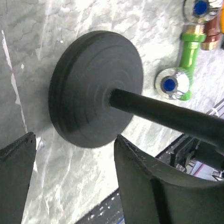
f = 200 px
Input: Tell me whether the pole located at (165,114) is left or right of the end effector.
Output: Right.
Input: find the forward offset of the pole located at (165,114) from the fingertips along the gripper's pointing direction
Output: Approx. 0.9 centimetres.
